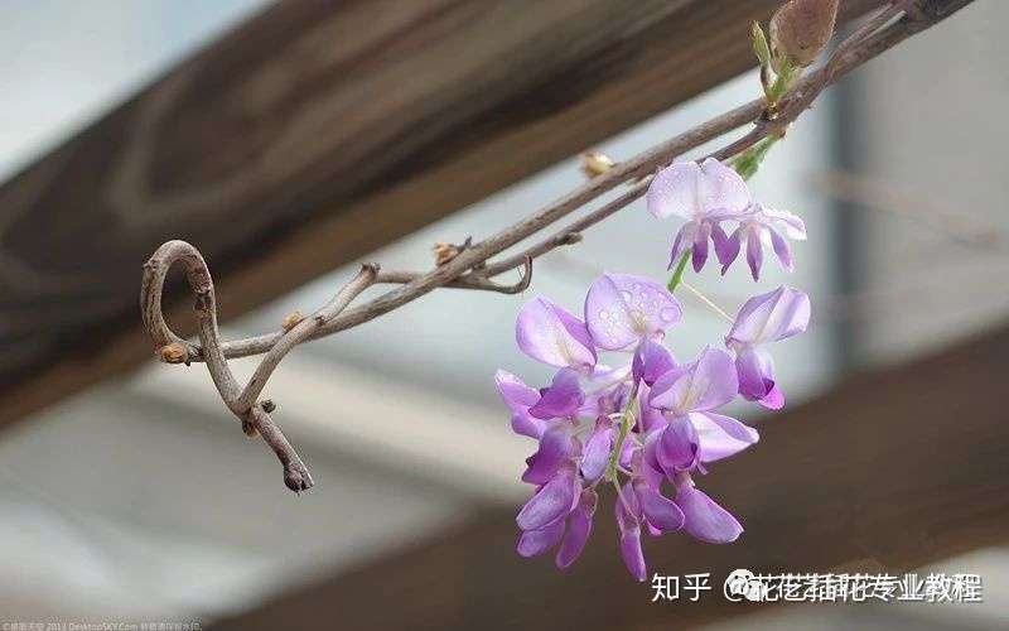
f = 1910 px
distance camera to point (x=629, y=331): 0.369 metres
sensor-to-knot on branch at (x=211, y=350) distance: 0.373 metres
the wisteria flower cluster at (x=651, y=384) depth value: 0.363 metres
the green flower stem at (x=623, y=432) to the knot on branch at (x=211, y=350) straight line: 0.082 metres
